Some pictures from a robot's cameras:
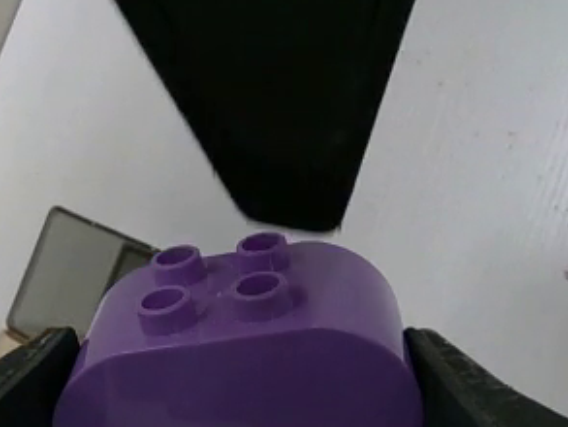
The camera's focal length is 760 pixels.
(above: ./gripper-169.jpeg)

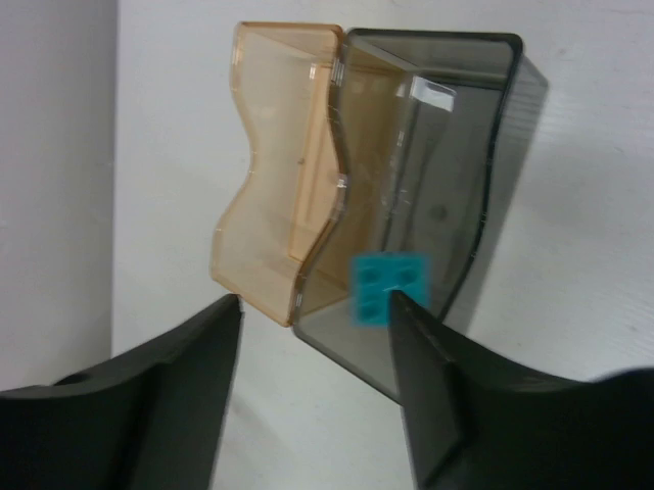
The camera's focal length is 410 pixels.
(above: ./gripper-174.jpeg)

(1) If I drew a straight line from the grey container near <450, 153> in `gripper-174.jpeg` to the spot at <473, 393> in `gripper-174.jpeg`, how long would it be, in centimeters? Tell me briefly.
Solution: roughly 18.2 cm
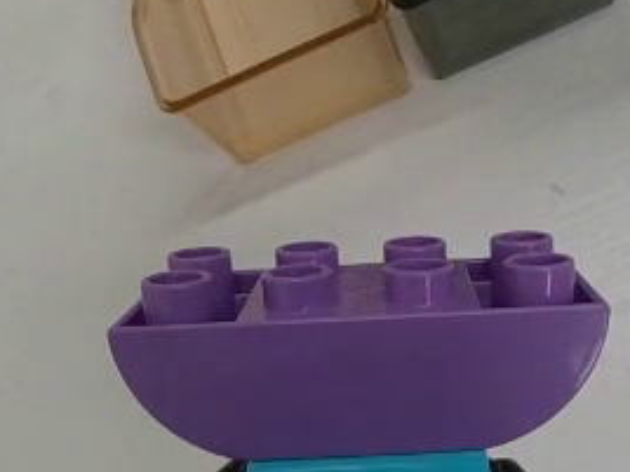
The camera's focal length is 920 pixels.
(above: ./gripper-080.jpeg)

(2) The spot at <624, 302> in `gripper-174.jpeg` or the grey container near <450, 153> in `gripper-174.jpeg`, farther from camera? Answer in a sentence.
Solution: The grey container near <450, 153> in `gripper-174.jpeg` is farther.
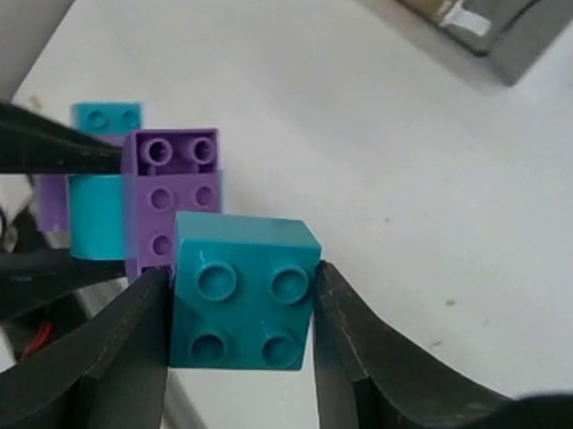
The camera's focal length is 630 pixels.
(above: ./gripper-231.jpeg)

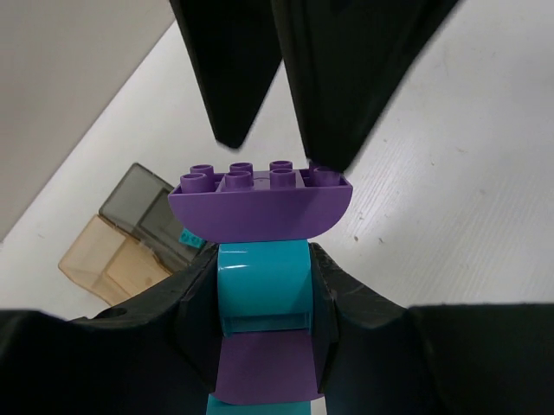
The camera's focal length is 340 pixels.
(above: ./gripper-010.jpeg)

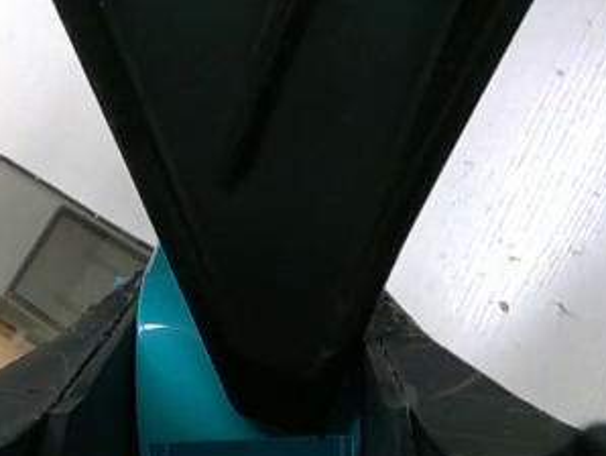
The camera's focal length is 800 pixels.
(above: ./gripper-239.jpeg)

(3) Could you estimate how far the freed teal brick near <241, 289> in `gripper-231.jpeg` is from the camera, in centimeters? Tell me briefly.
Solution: Estimated at 13.8 cm.
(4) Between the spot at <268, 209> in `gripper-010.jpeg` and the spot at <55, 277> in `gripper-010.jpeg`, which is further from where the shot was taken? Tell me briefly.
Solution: The spot at <55, 277> in `gripper-010.jpeg`, I'd say.
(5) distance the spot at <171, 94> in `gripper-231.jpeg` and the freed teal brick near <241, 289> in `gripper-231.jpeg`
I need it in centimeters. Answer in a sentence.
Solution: It comes to 46.2 cm.
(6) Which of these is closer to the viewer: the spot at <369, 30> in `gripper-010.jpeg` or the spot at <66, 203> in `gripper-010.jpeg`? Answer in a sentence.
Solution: The spot at <369, 30> in `gripper-010.jpeg` is nearer the lens.
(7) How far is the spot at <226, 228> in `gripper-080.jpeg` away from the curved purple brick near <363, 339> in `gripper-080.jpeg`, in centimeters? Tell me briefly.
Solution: About 24.7 cm.
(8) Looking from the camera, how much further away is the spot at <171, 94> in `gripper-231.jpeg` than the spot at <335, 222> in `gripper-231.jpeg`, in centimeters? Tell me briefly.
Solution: Looks like 11.7 cm.
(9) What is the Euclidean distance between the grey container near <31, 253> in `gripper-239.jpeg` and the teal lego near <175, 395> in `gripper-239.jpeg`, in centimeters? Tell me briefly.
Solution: About 40.8 cm apart.
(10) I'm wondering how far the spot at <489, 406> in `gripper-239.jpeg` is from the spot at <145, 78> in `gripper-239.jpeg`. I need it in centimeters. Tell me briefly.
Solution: 5.4 cm
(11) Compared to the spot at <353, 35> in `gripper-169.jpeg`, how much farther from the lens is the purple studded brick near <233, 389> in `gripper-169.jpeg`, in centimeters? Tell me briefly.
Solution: Just about 3.6 cm.
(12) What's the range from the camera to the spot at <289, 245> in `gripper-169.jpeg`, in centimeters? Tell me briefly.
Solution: 14.2 cm.
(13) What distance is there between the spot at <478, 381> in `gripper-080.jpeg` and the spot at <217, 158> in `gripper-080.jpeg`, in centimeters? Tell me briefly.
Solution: Looks like 26.2 cm.
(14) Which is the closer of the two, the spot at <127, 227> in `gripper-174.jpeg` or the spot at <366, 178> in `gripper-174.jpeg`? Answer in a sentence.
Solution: The spot at <366, 178> in `gripper-174.jpeg` sits closer.
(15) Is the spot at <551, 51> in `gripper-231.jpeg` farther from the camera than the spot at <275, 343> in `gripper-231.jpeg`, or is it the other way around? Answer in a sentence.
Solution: The spot at <551, 51> in `gripper-231.jpeg` is the farther one.
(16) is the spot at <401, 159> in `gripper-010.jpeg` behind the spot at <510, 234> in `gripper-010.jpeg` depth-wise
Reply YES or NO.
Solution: YES
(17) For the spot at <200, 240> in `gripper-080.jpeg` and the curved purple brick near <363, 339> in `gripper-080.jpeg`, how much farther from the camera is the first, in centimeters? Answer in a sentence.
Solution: The spot at <200, 240> in `gripper-080.jpeg` is farther by 24.5 cm.
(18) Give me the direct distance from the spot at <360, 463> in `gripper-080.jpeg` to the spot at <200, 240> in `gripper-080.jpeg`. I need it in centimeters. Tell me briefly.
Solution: Looks like 24.7 cm.
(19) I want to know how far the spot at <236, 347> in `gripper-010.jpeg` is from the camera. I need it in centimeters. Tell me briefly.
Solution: Somewhere near 12.5 cm.
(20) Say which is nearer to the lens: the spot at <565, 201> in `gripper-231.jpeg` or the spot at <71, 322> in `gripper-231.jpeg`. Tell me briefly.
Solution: The spot at <565, 201> in `gripper-231.jpeg`, I think.
